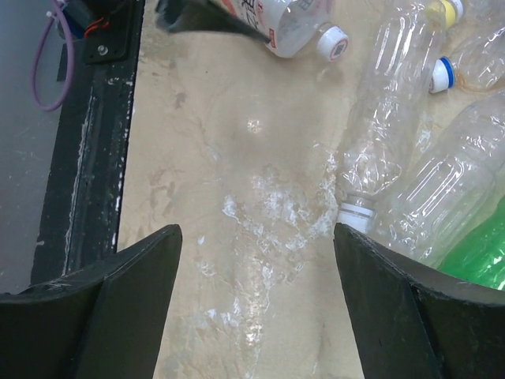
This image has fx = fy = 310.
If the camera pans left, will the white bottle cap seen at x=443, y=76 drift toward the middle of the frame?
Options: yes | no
no
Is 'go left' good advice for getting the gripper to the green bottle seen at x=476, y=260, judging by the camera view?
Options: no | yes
no
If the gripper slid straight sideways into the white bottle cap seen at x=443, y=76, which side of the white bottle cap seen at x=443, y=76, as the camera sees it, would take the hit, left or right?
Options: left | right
left
